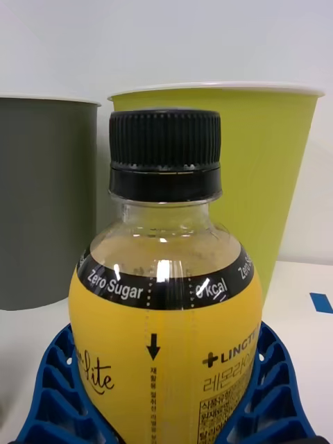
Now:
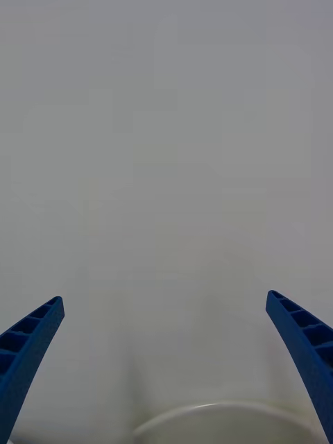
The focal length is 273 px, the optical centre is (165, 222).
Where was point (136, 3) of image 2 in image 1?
out of view
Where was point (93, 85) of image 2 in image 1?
out of view
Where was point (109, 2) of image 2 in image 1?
out of view
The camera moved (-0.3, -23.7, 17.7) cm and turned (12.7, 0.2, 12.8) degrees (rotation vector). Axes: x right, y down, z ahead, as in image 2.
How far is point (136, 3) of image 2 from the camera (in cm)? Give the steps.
In image 1: out of view, so can't triangulate
Depth: about 25.8 cm
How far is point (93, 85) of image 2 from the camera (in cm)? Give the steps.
In image 1: out of view, so can't triangulate
Depth: about 25.3 cm
